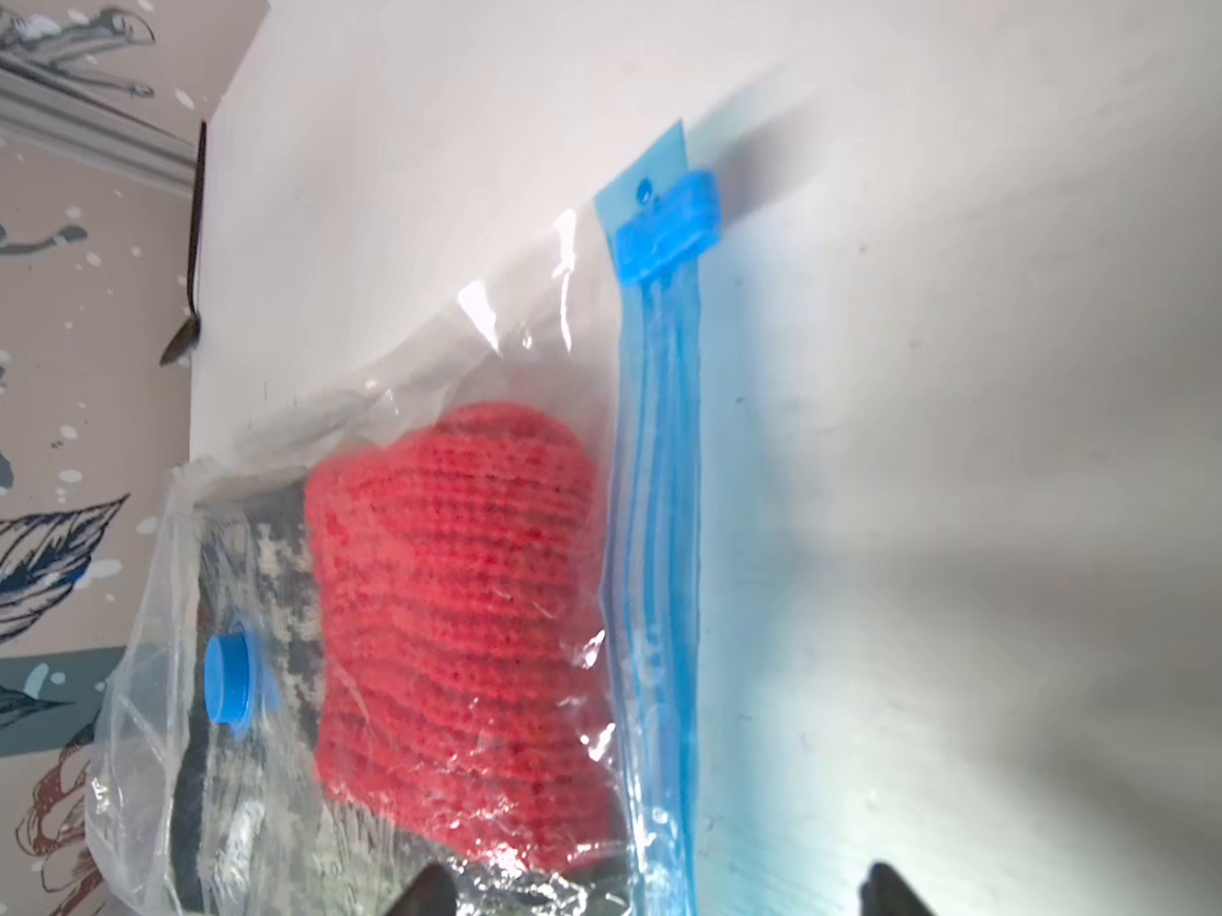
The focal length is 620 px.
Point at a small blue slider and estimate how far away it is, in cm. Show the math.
Pixel: (669, 231)
Endpoints: (617, 268), (719, 196)
Apparent size = sqrt((719 - 617)**2 + (268 - 196)**2) = 125 px
True size ~ 2.7 cm
Distance = focal length * true size / apparent size = 620 * 2.7 / 125 = 13.4 cm
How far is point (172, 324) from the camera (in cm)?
62.7
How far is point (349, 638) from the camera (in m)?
0.18
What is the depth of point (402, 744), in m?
0.15
